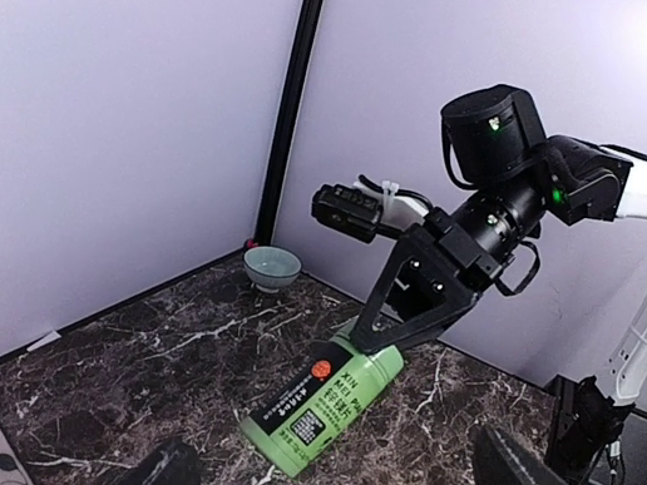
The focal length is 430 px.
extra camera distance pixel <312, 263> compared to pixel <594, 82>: 41.1 centimetres
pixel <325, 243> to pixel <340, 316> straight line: 21.3 centimetres
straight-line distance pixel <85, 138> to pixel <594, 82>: 80.0 centimetres
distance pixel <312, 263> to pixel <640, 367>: 71.7 centimetres
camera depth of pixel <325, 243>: 96.4 centimetres
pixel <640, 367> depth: 44.4 centimetres
